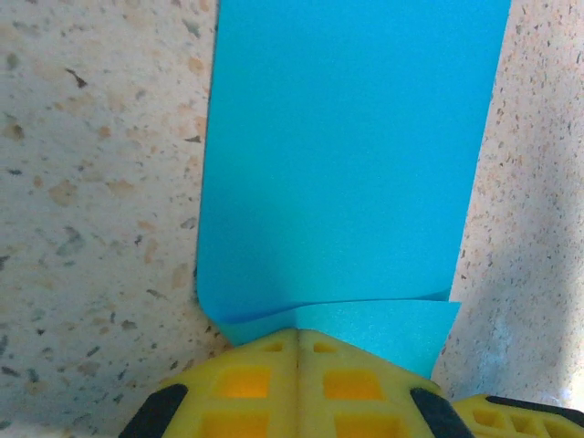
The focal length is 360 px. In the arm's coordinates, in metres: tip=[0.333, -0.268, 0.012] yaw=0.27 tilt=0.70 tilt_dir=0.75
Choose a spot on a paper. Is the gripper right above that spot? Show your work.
Paper: pixel (346, 154)
Spot straight below the gripper: (291, 345)
Error right in the image ≈ 0.016 m
Error up in the image ≈ 0.051 m
Image right, in the arm's axes = (cos(yaw), sin(yaw)) = (cos(0.27), sin(0.27)) = (0.964, 0.267)
Image up, in the arm's axes = (-sin(yaw), cos(yaw)) = (-0.267, 0.964)
Move = error right * image right + error up * image up = 0.016 * (0.964, 0.267) + 0.051 * (-0.267, 0.964) = (0.002, 0.053) m
Goal = tip + move = (0.333, -0.268) + (0.002, 0.053) = (0.335, -0.215) m
Length of the move = sqrt(0.002^2 + 0.053^2) = 0.053 m
Lined up (within 0.02 m)? 0.053 >= 0.02, so no
